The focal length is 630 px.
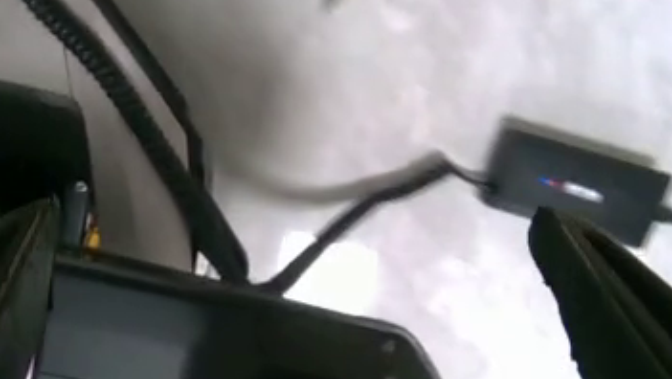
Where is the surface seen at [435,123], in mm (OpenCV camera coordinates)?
(118, -80, 809)

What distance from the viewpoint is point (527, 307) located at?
85.7 centimetres

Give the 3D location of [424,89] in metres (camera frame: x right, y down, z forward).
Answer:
(0.102, -0.121, 0.800)

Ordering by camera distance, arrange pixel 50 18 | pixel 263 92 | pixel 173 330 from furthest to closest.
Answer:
pixel 263 92, pixel 50 18, pixel 173 330

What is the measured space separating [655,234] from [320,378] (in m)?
0.66

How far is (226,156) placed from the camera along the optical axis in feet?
2.58

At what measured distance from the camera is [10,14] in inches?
19.34

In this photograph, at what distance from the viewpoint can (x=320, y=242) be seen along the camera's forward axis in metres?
0.82

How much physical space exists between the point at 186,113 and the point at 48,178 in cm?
13.5

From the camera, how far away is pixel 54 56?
50.4 centimetres

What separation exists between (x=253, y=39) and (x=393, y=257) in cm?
32.6

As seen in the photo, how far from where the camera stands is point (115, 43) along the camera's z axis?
1.687 ft

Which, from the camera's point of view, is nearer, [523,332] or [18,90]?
[18,90]

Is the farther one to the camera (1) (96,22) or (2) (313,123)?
(2) (313,123)

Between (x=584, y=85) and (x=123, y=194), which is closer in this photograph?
(x=123, y=194)

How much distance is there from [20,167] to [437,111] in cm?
49.4

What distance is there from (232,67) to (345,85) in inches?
5.47

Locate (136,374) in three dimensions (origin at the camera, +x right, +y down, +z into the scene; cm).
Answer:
(-11.8, 10.9, 35.3)

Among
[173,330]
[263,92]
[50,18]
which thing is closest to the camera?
[173,330]

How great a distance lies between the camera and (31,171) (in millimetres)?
525

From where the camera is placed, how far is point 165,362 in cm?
35.2

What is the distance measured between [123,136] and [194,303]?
0.24m

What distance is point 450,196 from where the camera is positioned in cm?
82.4
